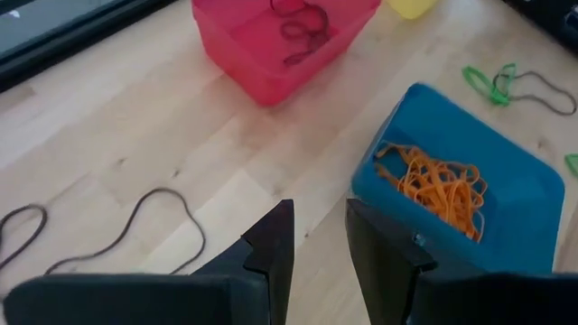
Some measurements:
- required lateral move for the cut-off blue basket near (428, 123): right
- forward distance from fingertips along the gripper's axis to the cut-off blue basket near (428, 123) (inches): 8.9
